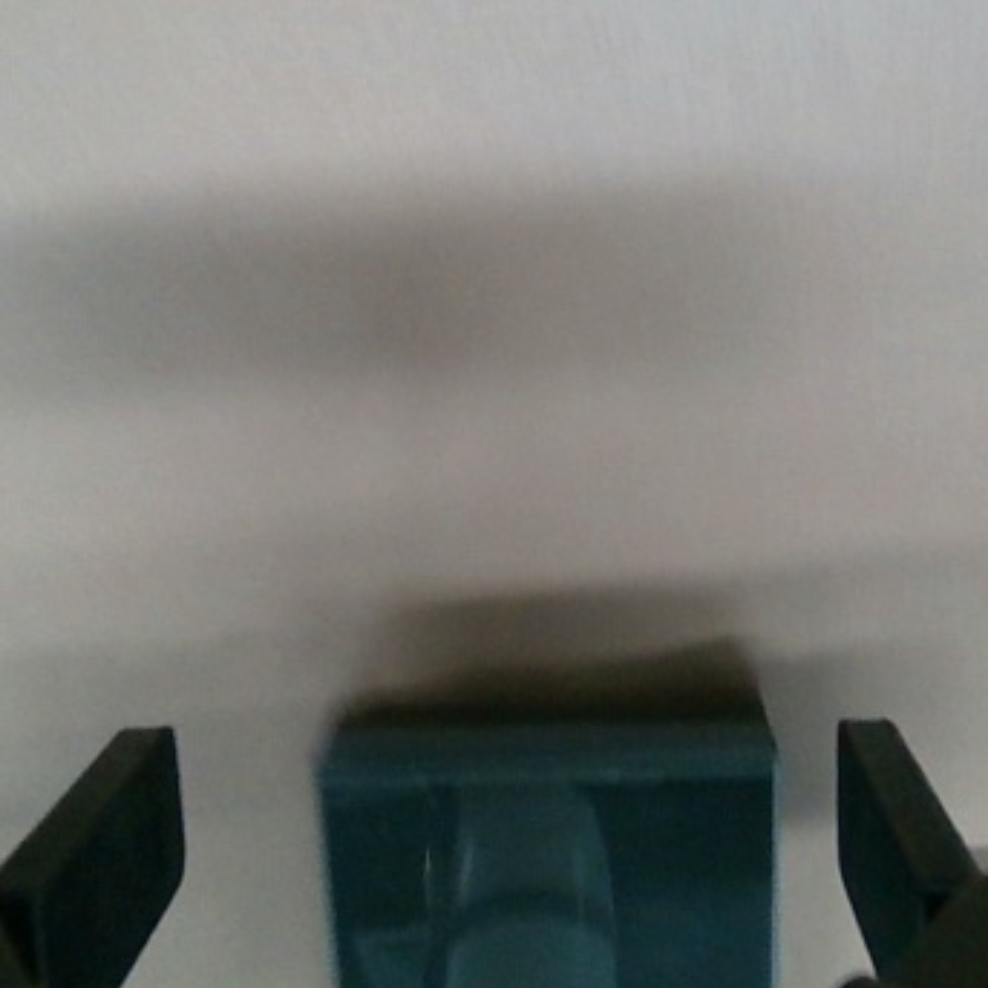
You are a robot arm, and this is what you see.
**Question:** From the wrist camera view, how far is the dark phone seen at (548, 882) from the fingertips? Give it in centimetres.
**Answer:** 1.9

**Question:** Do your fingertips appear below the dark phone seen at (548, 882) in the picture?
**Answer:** no

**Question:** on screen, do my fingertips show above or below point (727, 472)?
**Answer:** below

